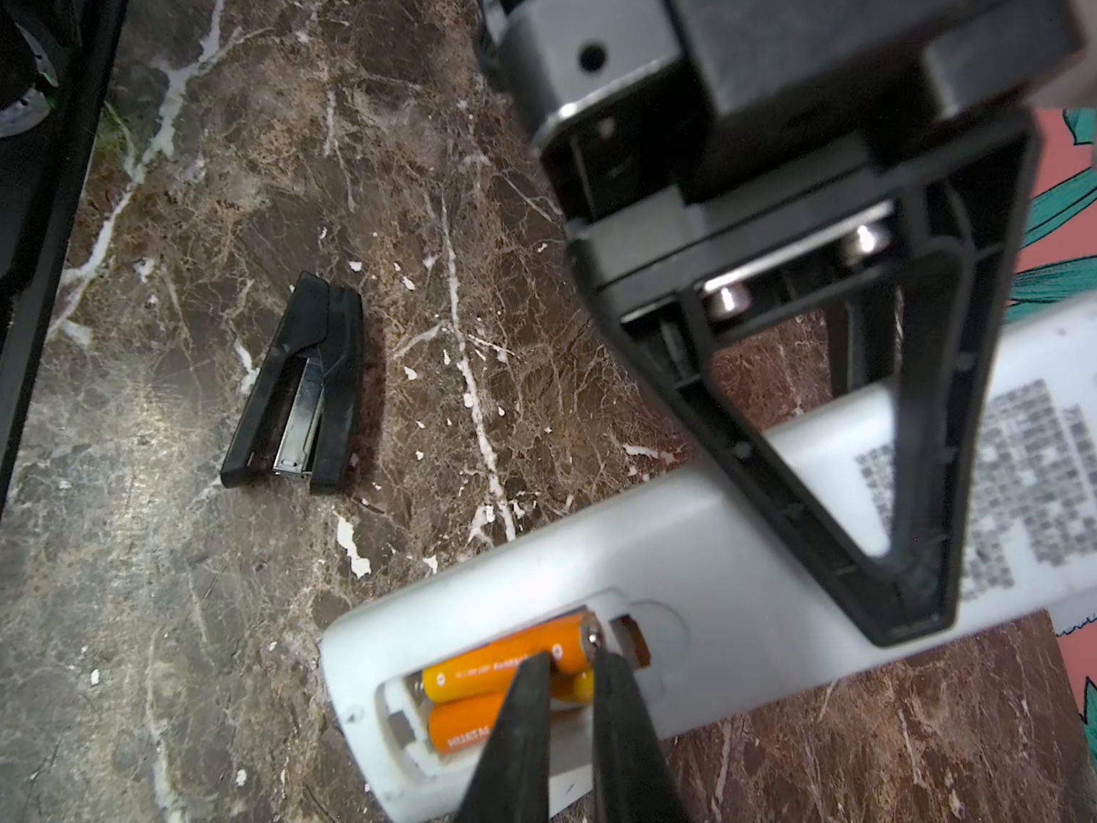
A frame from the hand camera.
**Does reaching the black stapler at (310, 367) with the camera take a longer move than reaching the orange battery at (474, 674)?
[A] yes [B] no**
A

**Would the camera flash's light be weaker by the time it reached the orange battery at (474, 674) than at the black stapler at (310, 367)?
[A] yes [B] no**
B

